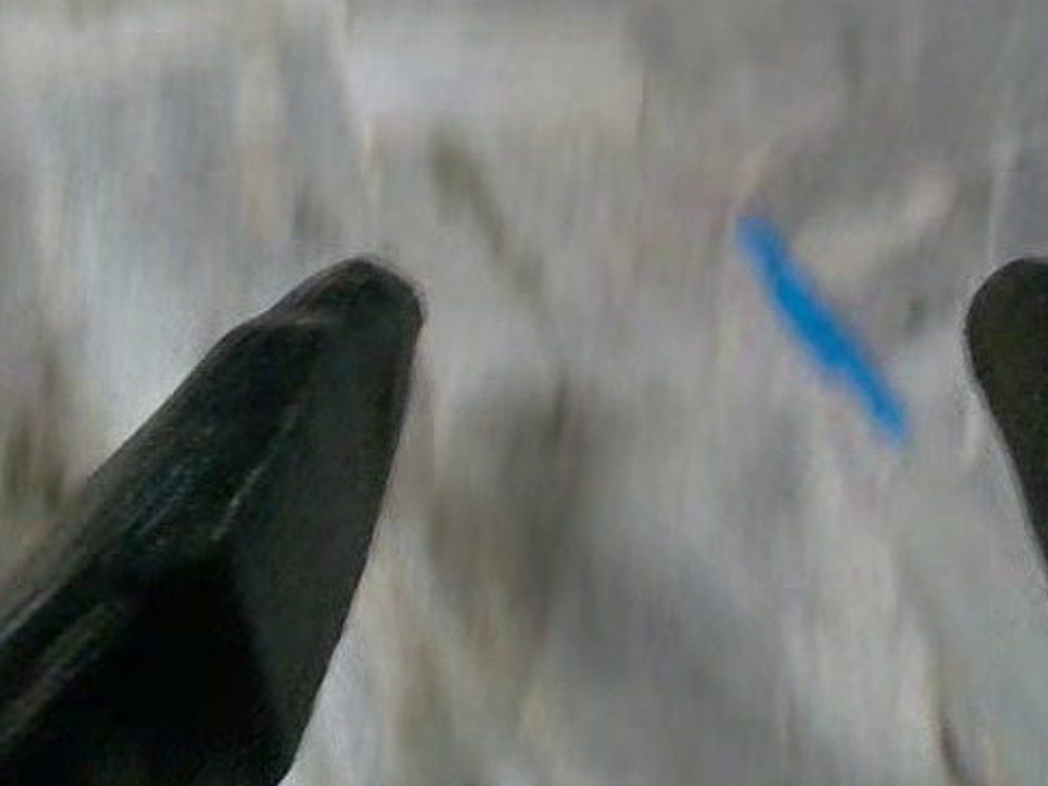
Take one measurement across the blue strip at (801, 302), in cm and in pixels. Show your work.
Physical span ≈ 23.3 cm
Edge pixels: (738, 222), (906, 436)
Apparent span = √((906 - 738)² + (436 - 222)²) = 272 px
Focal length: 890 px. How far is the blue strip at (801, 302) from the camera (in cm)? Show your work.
Distance = focal length × physical span / apparent span = 890 × 23.3 / 272 = 76.2 cm
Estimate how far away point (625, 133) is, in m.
0.809
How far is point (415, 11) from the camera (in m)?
0.820
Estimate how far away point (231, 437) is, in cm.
6.3
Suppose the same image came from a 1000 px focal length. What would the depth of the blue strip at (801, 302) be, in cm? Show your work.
Distance = focal length × physical span / apparent span = 1000 × 23.3 / 272 = 85.7 cm
